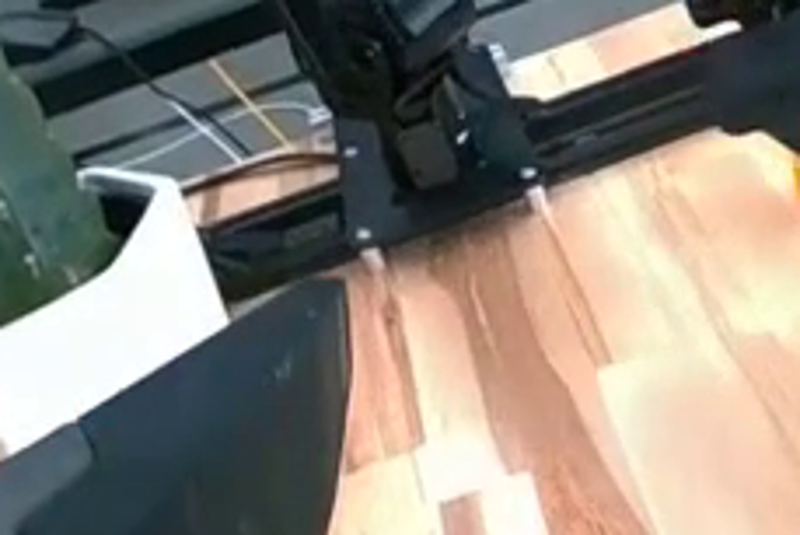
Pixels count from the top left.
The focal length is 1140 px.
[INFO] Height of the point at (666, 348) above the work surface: 0.0 cm.
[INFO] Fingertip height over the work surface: 31.6 cm.
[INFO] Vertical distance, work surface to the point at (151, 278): 12.1 cm.
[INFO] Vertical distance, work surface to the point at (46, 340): 12.7 cm.
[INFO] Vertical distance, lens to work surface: 38.9 cm.
